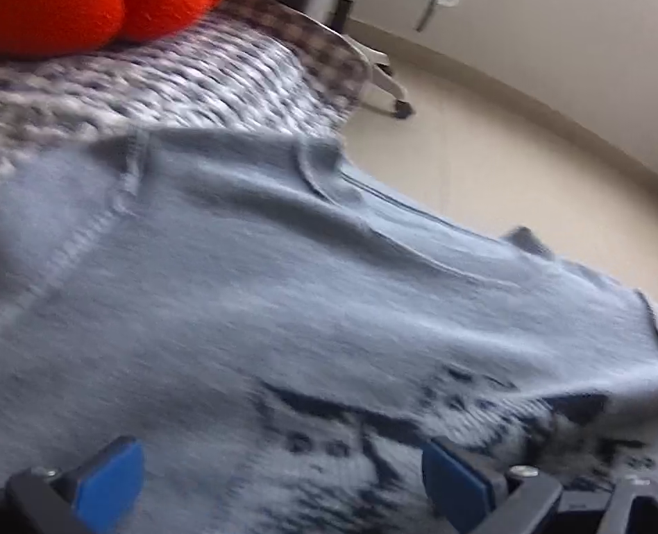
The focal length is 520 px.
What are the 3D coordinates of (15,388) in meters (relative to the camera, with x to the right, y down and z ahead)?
(-0.103, 0.038, 0.146)

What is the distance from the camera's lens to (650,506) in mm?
71

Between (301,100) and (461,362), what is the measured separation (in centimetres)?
41.4

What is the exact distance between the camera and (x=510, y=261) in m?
0.314

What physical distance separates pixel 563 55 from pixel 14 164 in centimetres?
214.1

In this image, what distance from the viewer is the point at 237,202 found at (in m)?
0.257

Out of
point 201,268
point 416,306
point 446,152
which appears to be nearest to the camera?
point 201,268

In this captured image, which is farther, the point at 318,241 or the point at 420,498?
the point at 318,241

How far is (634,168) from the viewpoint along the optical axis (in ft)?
6.694

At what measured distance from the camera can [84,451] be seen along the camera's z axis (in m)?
0.141

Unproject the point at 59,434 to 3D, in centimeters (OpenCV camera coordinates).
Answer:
(-8.4, 5.2, 14.2)

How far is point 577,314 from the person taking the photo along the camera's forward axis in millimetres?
302

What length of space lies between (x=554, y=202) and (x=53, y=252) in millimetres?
1536

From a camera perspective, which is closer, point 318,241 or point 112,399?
point 112,399

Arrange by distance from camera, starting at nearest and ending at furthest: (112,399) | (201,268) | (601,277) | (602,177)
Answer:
(112,399)
(201,268)
(601,277)
(602,177)

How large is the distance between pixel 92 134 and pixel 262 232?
139mm

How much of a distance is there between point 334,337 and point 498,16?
2.057 metres

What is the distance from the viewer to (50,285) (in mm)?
182

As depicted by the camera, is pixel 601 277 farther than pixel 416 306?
Yes

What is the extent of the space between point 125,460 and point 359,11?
2138 millimetres

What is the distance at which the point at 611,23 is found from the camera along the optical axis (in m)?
1.731

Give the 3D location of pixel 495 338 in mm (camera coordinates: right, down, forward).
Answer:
(85, 34, 253)

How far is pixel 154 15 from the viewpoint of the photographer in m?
0.403
